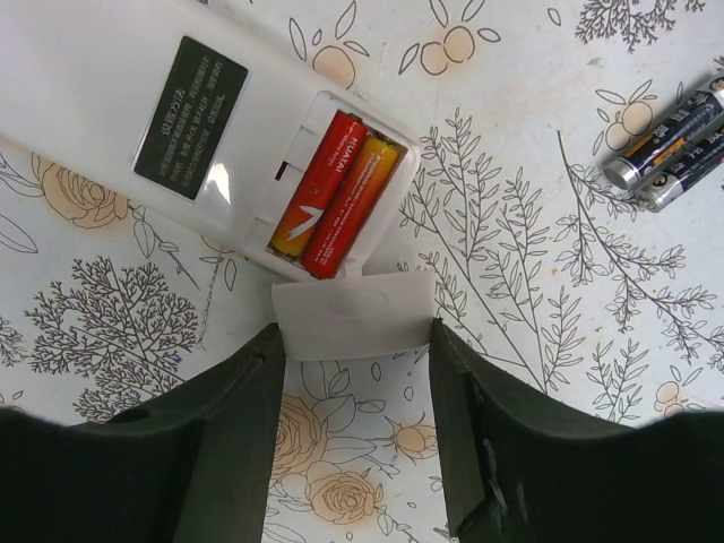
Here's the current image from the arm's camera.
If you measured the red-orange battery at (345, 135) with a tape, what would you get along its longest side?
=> 4.3 cm
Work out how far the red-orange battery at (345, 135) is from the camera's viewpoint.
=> 12.0 cm
